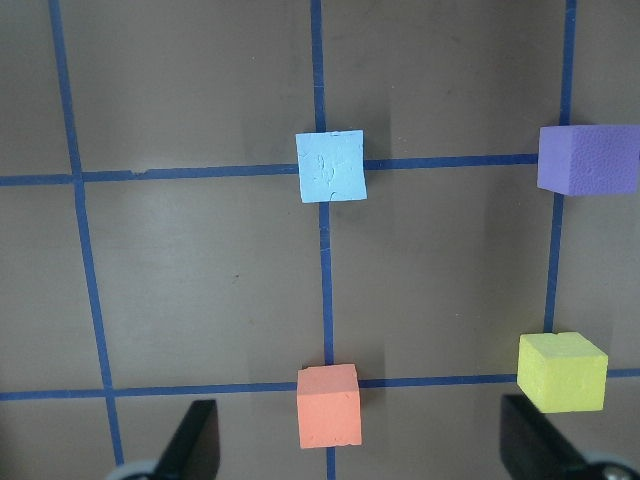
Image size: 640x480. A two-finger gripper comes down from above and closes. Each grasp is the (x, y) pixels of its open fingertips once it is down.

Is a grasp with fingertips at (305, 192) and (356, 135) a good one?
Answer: No

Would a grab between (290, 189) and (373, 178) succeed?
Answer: Yes

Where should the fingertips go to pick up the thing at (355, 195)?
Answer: [[288, 167], [372, 161]]

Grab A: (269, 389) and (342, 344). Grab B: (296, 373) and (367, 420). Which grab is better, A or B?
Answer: B

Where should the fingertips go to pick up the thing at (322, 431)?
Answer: [[289, 404], [369, 400]]

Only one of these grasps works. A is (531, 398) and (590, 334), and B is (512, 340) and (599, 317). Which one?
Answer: A

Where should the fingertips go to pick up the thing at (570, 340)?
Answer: [[524, 394], [598, 341]]

